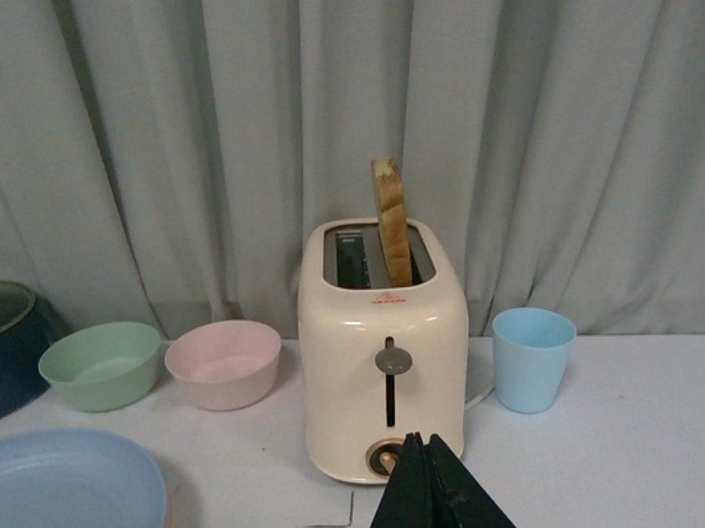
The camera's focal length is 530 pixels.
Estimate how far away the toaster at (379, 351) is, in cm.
38.5
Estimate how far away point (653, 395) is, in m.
0.534
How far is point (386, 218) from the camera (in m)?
0.413
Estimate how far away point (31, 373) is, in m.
0.545
